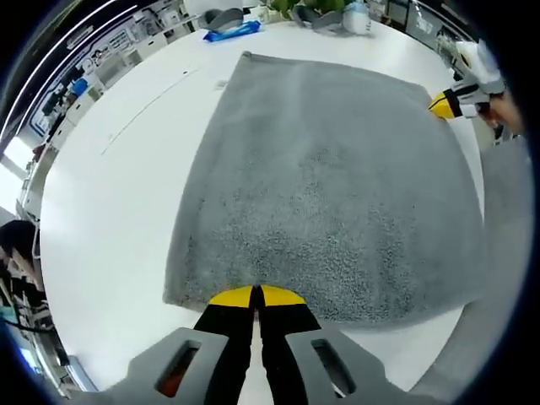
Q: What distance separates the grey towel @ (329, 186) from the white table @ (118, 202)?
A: ~0.235 m.
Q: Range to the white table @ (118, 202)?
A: ~0.169 m.
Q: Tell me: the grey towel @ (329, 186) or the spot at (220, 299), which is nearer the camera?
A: The spot at (220, 299).
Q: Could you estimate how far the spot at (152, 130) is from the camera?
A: ~0.207 m.
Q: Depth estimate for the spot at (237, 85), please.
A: ~0.195 m.
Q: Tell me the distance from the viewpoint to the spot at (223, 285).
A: ~0.116 m.
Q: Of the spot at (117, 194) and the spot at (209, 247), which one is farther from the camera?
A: The spot at (117, 194).
